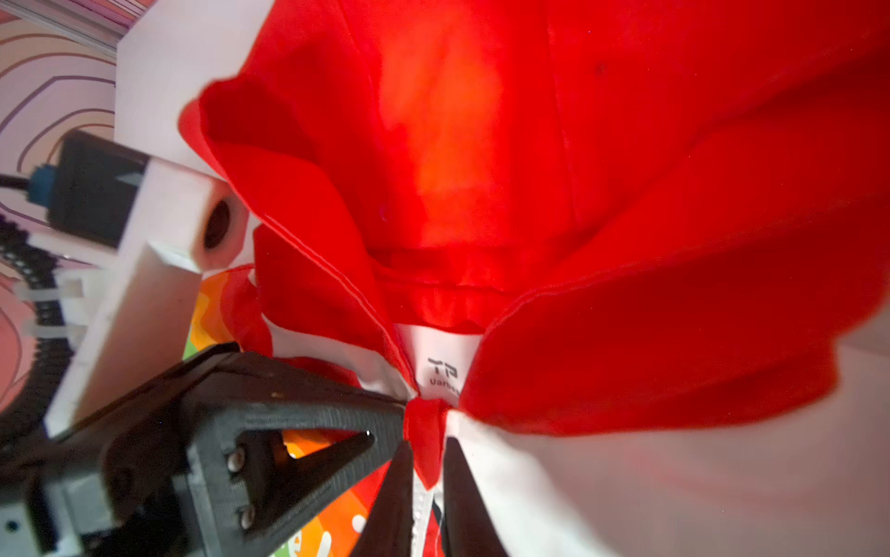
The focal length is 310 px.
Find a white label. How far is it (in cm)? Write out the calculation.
Location: (440, 352)
Edge pixels: (428, 399), (439, 330)
Size in pixels = √((439 - 428)² + (399 - 330)²) = 70 px
Actual size ≈ 3.0 cm
Distance = focal length · actual size / size in pixels = 310 · 3.0 / 70 = 13.3 cm
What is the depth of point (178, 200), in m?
0.105
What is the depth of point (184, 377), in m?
0.122
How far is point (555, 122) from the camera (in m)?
0.096
